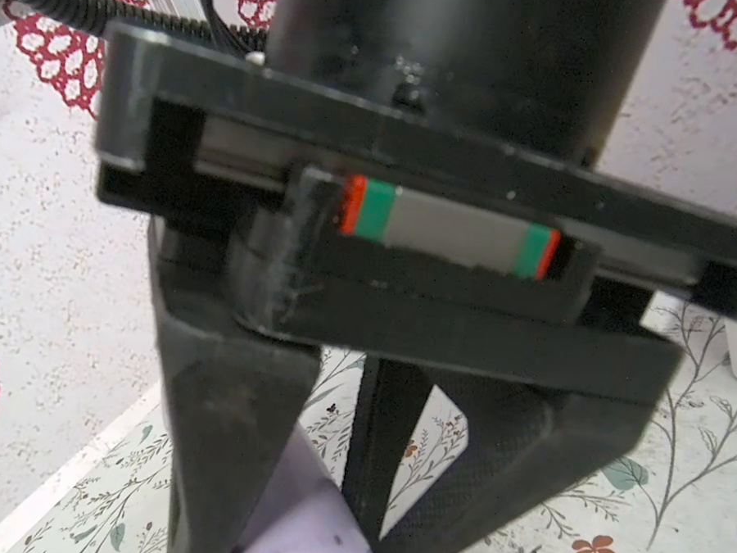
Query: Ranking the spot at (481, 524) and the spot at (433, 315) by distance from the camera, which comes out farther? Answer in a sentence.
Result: The spot at (481, 524) sits farther back.
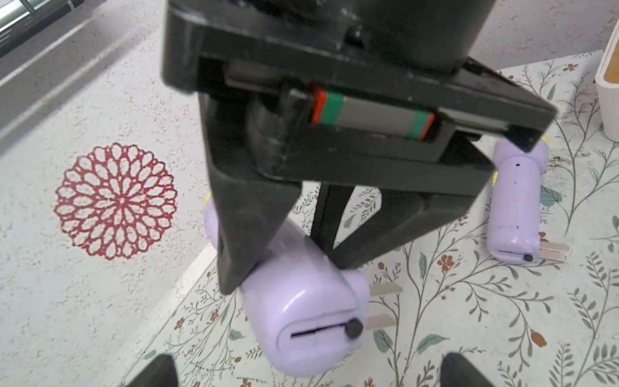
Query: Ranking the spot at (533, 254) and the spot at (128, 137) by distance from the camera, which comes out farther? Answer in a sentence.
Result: The spot at (128, 137) sits farther back.
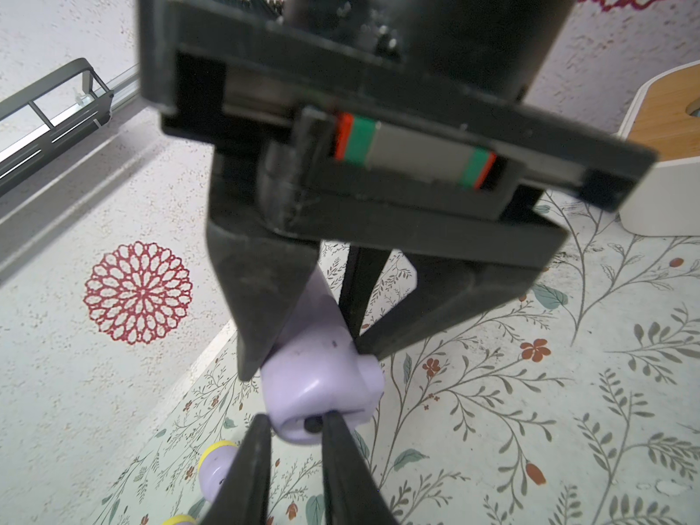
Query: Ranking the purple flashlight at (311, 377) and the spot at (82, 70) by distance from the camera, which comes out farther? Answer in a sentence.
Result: The spot at (82, 70) sits farther back.
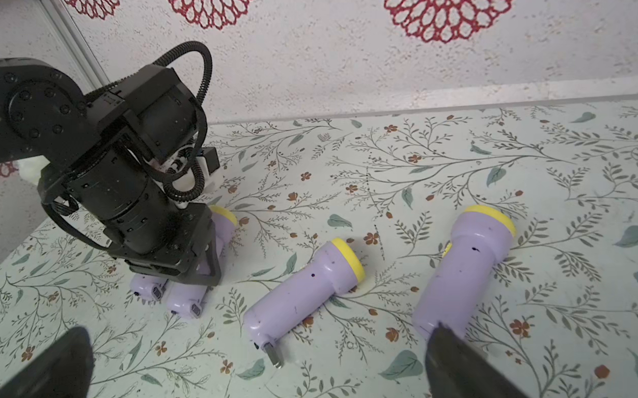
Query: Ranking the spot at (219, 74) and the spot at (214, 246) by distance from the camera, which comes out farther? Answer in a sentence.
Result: The spot at (219, 74) sits farther back.
